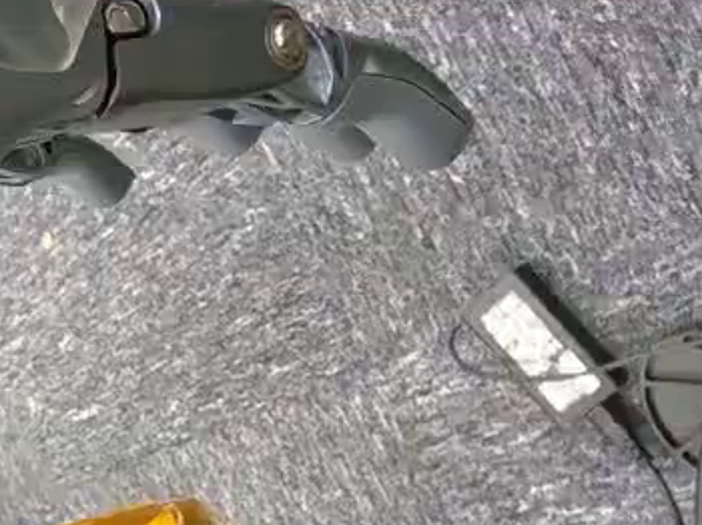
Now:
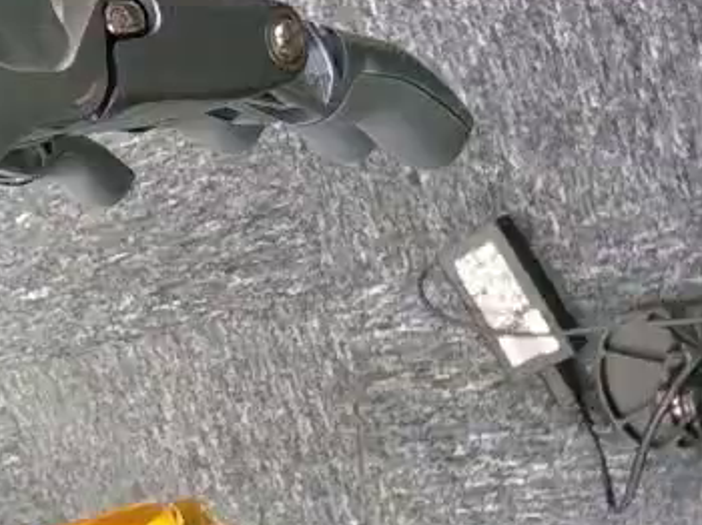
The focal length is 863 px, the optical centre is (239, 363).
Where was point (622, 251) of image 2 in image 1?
[645, 280]
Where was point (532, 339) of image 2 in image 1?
[572, 380]
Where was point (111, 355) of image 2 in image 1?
[165, 462]
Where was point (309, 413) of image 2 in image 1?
[367, 490]
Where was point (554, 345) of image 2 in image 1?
[595, 383]
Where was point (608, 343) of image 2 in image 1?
[649, 373]
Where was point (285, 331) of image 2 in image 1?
[329, 412]
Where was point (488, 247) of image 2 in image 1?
[511, 297]
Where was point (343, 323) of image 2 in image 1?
[385, 395]
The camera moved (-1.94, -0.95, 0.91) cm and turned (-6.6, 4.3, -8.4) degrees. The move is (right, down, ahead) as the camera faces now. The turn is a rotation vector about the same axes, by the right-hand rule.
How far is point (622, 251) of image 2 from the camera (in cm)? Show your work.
In image 1: (645, 280)
Lens distortion: small
Corrected for the turn = (645, 280) rotated by (6.6, -4.3, 8.4) degrees = (588, 238)
Disparity in x = 588 - 622 = -34 px
Pixels from centre = 588 - 239 = 349 px
Depth = (focal length × move right - pixels from centre × move ahead) / disparity = (863 × (-1.94) - 349 × 0.91) / (-34) = (-1674.22 - 317.59) / (-34) = -1991.81 / (-34) = 58.6 cm
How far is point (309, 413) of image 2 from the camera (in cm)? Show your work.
In image 1: (367, 490)
Lens distortion: small
Corrected for the turn = (367, 490) rotated by (6.6, -4.3, 8.4) degrees = (288, 402)
Disparity in x = 288 - 309 = -21 px
Pixels from centre = 288 - 239 = 49 px
Depth = (focal length × move right - pixels from centre × move ahead) / disparity = (863 × (-1.94) - 49 × 0.91) / (-21) = (-1674.22 - 44.59) / (-21) = -1718.81 / (-21) = 81.8 cm
